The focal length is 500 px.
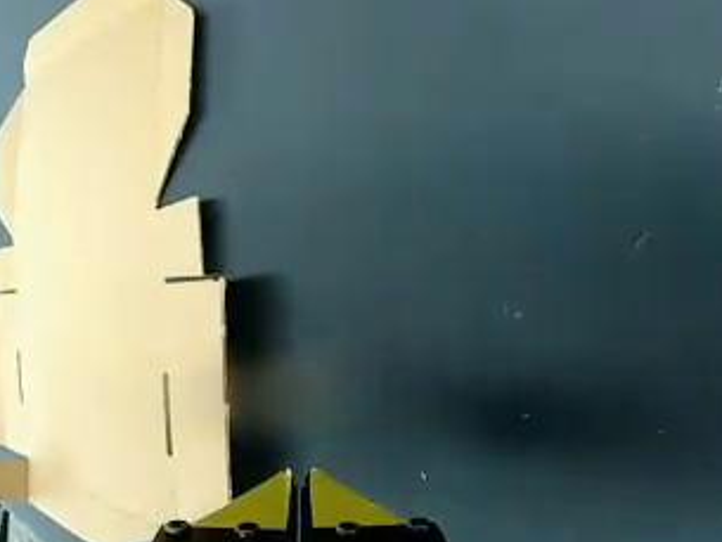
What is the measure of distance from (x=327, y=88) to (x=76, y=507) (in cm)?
31.8

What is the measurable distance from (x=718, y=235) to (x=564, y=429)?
0.268 ft

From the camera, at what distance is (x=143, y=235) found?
24.7cm

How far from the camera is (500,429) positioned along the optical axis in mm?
161

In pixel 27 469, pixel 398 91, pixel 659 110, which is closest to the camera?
pixel 659 110

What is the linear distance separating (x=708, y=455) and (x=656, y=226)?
0.08m

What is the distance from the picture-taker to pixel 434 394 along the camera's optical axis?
0.568 ft

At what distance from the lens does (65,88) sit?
29.8 cm

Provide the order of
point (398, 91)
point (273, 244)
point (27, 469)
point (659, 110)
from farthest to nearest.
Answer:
point (27, 469) → point (273, 244) → point (398, 91) → point (659, 110)

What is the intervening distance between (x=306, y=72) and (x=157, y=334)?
0.492ft

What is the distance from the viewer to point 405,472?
17.7 cm

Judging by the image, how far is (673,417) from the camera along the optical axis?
0.13 metres

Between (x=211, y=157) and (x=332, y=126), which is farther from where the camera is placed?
(x=211, y=157)

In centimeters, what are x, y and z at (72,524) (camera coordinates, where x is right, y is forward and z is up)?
(-20.6, 28.3, -18.4)

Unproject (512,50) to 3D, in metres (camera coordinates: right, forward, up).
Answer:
(0.055, 0.160, 0.078)

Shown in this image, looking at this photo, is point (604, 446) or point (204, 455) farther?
point (204, 455)

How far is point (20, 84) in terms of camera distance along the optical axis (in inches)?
13.54

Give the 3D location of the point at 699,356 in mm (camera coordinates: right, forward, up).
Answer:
(109, 131, -25)

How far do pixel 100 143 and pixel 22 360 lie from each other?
19.3 centimetres

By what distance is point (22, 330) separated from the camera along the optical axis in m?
0.32

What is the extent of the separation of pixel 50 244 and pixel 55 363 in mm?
84

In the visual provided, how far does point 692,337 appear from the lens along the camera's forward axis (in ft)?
0.43

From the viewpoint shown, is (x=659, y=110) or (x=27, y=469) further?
(x=27, y=469)
